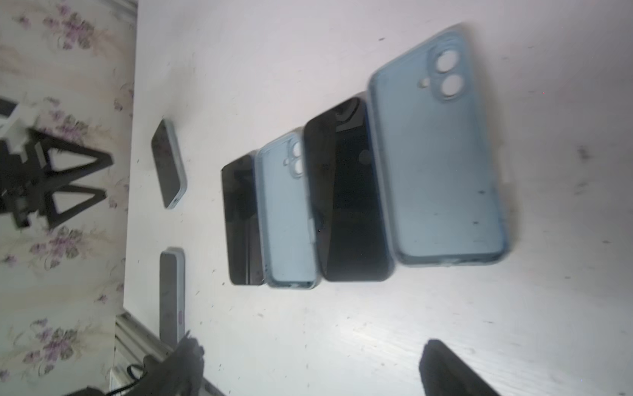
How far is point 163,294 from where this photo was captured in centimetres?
43.3

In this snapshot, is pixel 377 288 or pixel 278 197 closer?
pixel 377 288

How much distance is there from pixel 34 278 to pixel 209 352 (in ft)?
1.539

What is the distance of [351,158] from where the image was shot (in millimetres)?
225

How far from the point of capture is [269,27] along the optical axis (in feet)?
1.031

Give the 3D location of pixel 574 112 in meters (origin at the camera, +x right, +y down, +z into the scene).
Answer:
(0.144, -0.045, 0.149)

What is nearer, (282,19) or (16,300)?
(282,19)

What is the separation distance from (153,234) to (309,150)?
418 mm

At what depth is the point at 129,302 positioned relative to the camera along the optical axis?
1.837ft

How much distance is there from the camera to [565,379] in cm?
14.3

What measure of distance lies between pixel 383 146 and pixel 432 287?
109 millimetres

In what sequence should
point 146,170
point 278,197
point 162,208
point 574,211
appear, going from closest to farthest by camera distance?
point 574,211 < point 278,197 < point 162,208 < point 146,170

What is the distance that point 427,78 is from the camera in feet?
0.647

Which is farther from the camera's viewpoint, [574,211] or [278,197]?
[278,197]

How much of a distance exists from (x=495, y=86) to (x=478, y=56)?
2.4cm

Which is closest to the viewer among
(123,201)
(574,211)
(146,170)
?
(574,211)

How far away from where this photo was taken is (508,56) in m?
0.169

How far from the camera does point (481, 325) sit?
0.548 ft

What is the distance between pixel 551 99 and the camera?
0.508 feet

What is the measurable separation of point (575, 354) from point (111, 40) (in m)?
0.927

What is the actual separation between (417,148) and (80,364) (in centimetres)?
82.3

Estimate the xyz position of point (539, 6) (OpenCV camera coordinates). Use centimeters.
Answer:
(13.4, -10.8, 16.1)

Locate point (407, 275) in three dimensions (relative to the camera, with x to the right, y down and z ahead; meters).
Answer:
(0.070, 0.056, 0.197)
